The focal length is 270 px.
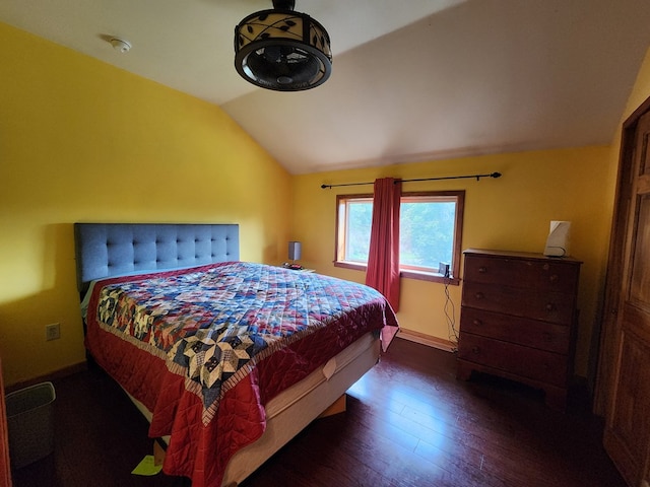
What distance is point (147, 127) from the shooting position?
261 centimetres

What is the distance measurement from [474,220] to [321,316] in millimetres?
2034

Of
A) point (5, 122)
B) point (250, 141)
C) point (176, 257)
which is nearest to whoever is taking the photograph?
point (5, 122)

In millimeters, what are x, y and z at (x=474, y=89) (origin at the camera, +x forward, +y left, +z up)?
(2094, -1149, 1180)

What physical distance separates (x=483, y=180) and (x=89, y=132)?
354cm

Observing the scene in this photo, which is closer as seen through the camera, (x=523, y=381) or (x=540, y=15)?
(x=540, y=15)

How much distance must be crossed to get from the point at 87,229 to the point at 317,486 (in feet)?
7.99

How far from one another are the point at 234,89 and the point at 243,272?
72.4 inches

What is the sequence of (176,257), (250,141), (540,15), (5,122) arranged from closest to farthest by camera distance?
(540,15), (5,122), (176,257), (250,141)

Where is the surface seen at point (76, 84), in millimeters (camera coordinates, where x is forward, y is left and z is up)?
(2166, 1970, 1261)

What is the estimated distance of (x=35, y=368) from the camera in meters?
2.09

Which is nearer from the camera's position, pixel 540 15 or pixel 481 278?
pixel 540 15

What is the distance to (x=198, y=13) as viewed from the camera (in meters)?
1.71

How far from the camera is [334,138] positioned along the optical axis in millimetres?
3107

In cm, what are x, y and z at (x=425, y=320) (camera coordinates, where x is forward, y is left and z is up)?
(307, -113, -86)

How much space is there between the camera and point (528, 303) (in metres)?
2.08

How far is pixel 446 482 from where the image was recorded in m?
1.40

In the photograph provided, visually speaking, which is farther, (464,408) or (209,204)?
(209,204)

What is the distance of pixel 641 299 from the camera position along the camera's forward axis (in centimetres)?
144

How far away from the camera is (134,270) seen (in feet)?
8.27

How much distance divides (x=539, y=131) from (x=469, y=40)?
1.05 metres

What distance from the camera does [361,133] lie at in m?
2.90

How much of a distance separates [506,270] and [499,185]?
3.08 ft
